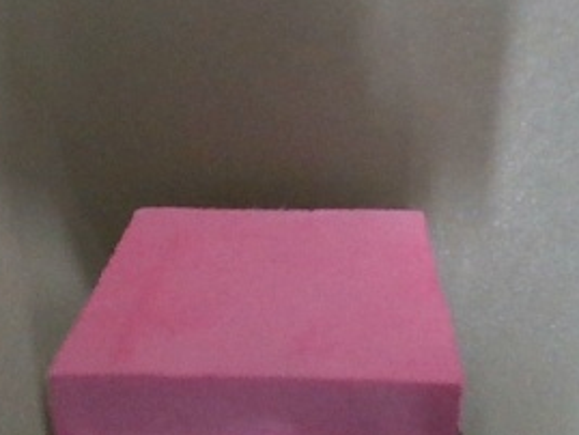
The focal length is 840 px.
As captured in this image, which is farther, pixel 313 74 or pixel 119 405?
pixel 313 74

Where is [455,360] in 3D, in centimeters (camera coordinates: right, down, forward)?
(2.3, 2.0, 11.8)

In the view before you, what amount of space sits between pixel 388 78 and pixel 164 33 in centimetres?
4.7

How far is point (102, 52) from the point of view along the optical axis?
17.2cm

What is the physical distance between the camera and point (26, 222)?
18.9cm

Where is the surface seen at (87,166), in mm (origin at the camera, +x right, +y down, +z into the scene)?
(-44, -11, 183)

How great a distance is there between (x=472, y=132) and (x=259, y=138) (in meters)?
0.045

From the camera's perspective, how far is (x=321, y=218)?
0.530 ft

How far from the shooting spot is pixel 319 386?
0.114 m

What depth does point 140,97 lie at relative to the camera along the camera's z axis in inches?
6.91

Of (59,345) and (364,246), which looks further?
(59,345)

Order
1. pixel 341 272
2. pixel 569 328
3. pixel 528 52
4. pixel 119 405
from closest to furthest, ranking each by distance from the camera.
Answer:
pixel 119 405 → pixel 341 272 → pixel 528 52 → pixel 569 328

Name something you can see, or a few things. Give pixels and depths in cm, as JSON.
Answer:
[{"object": "deep pink block", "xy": [261, 393], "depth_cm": 11.6}]

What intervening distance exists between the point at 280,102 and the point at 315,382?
0.076 m

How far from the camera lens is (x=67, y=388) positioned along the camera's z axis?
0.117 metres

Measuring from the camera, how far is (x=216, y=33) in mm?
169

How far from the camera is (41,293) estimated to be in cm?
19.6

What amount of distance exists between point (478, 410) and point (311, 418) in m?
0.096
